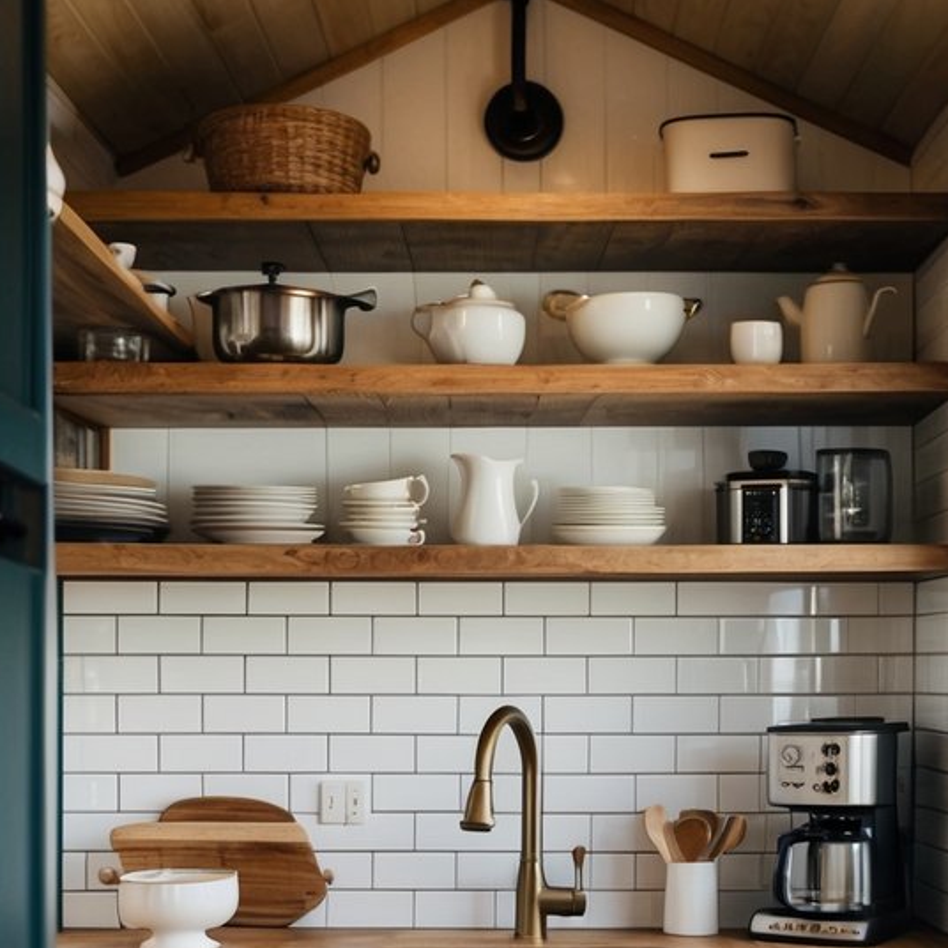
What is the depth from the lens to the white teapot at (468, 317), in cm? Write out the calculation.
Edges: (411, 323), (526, 323)
Physical span across the line of sight ≈ 21.0 cm
Apparent span = 526 - 411 = 115 px
Focal length ≈ 1550 px
Depth = focal length × physical span / apparent span = 1550 × 21.0 / 115 = 283.0 cm
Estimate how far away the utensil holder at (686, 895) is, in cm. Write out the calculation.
Edges: (689, 862), (689, 938)
Physical span across the line of sight ≈ 14.7 cm
Apparent span = 938 - 862 = 76 px
Depth = focal length × physical span / apparent span = 1550 × 14.7 / 76 = 299.8 cm
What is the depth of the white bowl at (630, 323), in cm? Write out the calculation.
Edges: (541, 309), (700, 311)
Physical span across the line of sight ≈ 29.4 cm
Apparent span = √((700 - 541)² + (311 - 309)²) = 159 px
Depth = focal length × physical span / apparent span = 1550 × 29.4 / 159 = 286.6 cm
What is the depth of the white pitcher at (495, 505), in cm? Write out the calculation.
Edges: (485, 455), (485, 548)
Physical span across the line of sight ≈ 17.5 cm
Apparent span = 548 - 455 = 93 px
Depth = focal length × physical span / apparent span = 1550 × 17.5 / 93 = 291.7 cm
